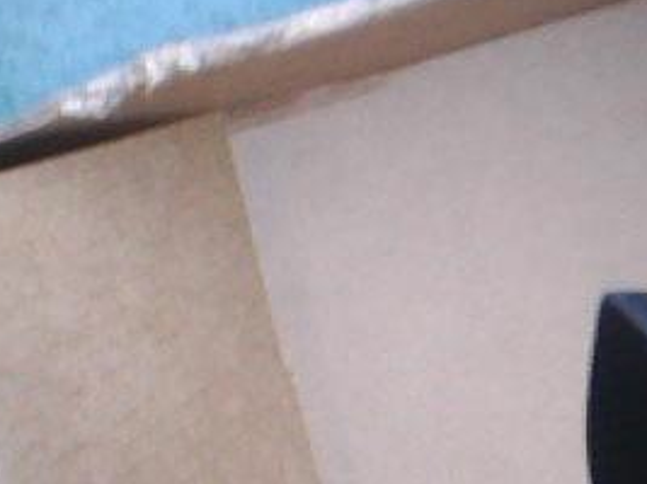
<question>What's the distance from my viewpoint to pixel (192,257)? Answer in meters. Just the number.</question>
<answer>0.240</answer>
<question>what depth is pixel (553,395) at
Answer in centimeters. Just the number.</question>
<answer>32.4</answer>
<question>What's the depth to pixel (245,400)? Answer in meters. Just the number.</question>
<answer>0.252</answer>
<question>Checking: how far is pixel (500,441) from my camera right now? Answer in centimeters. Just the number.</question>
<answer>32.2</answer>
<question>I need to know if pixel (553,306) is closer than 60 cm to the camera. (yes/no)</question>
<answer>Yes</answer>
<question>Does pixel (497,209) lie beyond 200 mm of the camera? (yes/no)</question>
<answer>Yes</answer>
